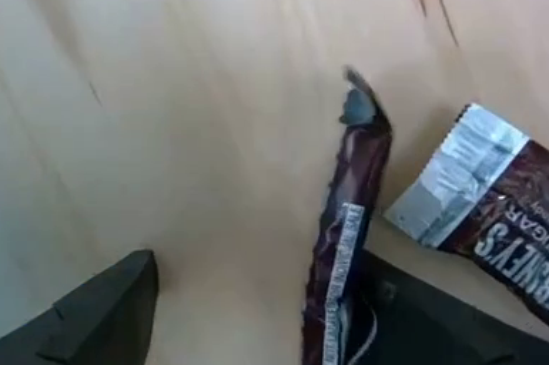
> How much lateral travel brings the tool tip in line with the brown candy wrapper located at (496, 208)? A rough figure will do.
4 cm to the right
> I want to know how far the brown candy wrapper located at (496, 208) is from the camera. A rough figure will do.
8 cm
